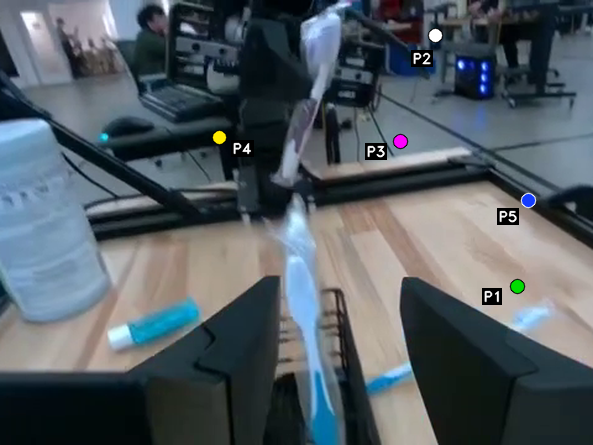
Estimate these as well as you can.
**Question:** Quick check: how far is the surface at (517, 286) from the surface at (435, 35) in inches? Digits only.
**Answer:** 220.6

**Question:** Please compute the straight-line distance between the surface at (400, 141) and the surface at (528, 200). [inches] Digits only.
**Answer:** 120.5

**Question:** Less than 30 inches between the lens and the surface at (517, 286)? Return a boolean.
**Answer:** true

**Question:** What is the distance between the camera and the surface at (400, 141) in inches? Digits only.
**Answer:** 138.3

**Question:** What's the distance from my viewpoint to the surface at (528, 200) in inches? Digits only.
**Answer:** 23.0

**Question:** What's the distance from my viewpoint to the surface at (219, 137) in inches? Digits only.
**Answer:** 39.8

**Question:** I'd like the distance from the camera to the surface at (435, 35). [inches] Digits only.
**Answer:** 204.2

